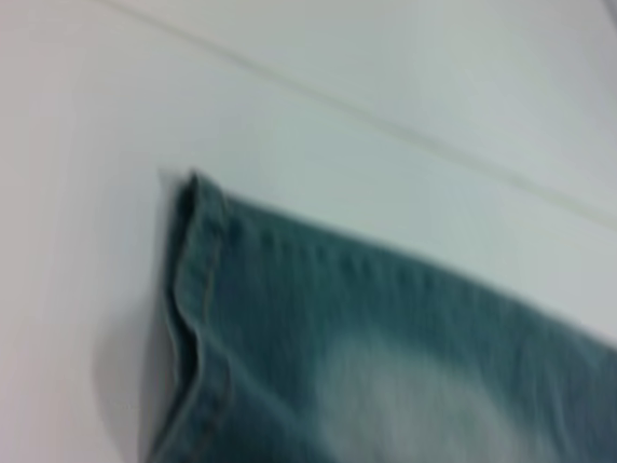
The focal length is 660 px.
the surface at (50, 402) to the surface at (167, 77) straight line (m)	0.188
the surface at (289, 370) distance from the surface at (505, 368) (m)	0.171
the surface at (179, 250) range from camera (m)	0.297
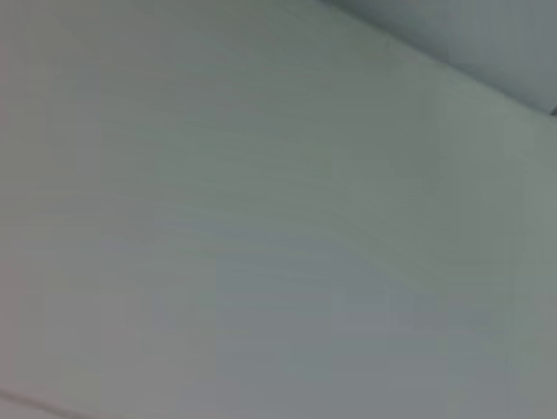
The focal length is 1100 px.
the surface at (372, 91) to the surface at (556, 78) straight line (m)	0.275
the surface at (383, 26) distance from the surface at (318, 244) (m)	0.441
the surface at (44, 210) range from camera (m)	0.424
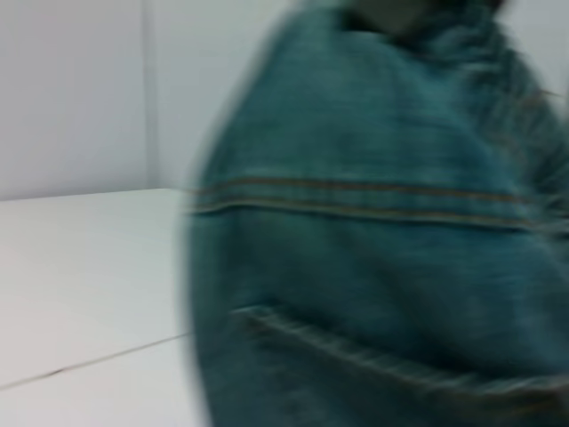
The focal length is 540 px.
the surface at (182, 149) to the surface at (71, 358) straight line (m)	0.674
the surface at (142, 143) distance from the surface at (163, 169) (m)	0.077
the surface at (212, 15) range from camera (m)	0.940
